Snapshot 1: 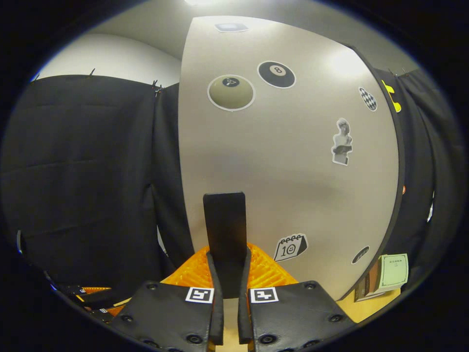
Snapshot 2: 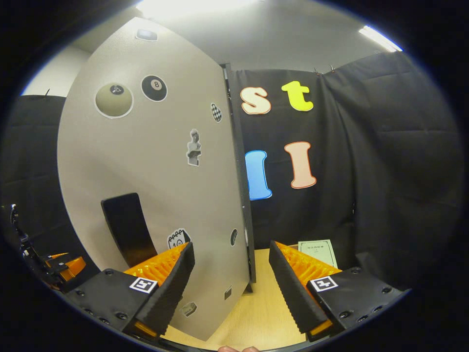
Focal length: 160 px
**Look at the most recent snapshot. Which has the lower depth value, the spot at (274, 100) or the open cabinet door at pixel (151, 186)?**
The open cabinet door at pixel (151, 186).

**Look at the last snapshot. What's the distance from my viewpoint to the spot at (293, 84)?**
880 mm.

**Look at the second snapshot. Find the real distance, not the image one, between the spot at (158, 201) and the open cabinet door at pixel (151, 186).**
21 mm.

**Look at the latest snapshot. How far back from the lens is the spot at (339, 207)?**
808 mm.

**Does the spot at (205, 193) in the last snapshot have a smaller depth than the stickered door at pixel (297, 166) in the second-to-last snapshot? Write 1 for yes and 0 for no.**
0

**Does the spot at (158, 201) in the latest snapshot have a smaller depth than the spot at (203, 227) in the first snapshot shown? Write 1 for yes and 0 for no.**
0

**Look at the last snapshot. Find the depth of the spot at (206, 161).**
264 mm.

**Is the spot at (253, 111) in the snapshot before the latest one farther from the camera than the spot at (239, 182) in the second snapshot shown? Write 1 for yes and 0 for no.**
0

